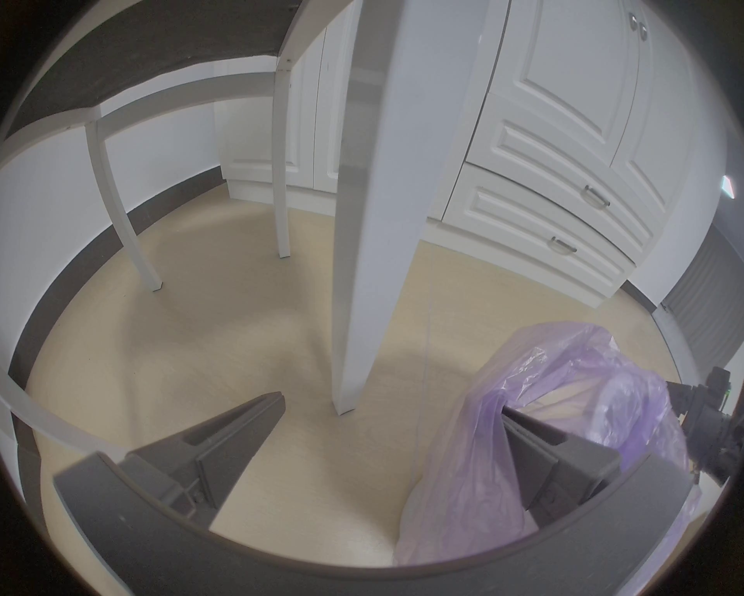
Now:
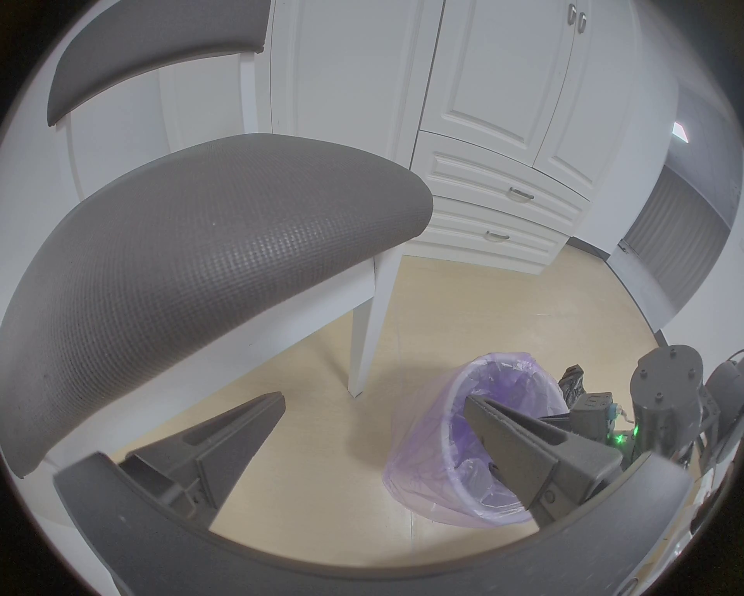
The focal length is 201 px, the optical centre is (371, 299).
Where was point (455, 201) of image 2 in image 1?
[523, 188]
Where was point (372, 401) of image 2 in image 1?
[368, 429]
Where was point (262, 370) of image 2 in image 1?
[226, 338]
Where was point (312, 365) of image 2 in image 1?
[293, 350]
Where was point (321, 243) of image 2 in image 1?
moved
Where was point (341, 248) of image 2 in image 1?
moved
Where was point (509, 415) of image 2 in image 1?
on the gripper
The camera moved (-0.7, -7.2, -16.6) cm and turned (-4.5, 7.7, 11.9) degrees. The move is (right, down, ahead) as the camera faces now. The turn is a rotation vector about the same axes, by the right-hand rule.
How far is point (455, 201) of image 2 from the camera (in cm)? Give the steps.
In image 1: (523, 188)
Lens distortion: too large to triangulate
Depth ~ 59.4 cm
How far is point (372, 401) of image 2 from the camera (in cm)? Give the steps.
In image 1: (368, 429)
Lens distortion: too large to triangulate
Depth ~ 42.5 cm
